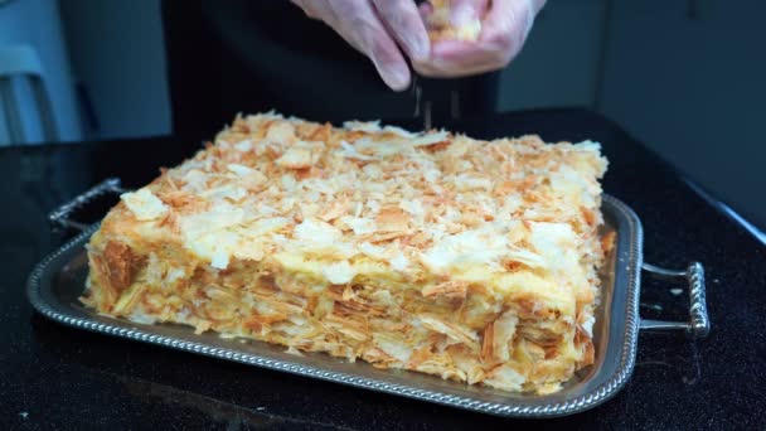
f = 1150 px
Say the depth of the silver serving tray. ~25.0 in
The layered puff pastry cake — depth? ~26.6 in
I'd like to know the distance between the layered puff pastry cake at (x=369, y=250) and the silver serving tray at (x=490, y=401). ~4.5 in
